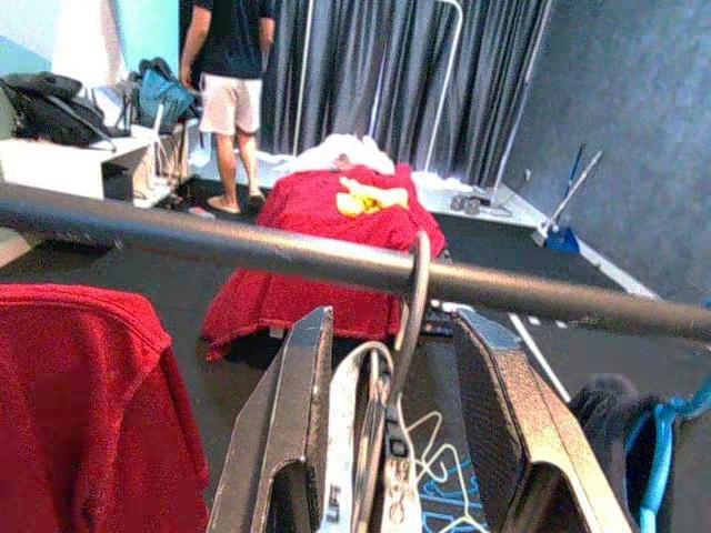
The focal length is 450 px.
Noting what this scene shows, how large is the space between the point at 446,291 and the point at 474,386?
0.107m

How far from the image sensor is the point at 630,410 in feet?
0.814

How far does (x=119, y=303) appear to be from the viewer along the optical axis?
0.301m

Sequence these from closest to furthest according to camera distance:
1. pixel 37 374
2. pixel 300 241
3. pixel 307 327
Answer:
pixel 307 327 → pixel 300 241 → pixel 37 374

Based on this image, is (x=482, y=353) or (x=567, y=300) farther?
(x=567, y=300)

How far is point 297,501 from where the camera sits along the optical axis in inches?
2.55

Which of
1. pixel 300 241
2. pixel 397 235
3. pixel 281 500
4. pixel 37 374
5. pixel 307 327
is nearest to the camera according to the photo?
pixel 281 500

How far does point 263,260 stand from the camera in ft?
0.618

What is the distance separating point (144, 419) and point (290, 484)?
0.936ft

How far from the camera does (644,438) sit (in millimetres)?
240

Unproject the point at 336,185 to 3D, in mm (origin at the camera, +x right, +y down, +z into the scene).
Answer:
(-70, -272, 1666)

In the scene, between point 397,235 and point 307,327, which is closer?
point 307,327

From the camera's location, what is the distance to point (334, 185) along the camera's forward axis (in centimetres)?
166.7

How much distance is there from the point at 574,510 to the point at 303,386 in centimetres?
4.5

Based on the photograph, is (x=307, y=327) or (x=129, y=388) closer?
(x=307, y=327)

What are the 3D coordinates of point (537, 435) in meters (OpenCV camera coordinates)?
(0.028, 0.027, 0.070)

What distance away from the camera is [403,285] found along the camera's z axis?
192 mm

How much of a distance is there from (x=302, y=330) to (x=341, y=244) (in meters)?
0.102

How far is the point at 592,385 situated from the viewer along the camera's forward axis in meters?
0.302

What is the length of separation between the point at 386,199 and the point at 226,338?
699 millimetres

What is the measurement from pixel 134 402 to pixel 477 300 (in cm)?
23.7

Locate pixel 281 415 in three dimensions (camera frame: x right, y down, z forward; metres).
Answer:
(-0.012, 0.025, 0.073)

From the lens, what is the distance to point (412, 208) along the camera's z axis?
1.632 m
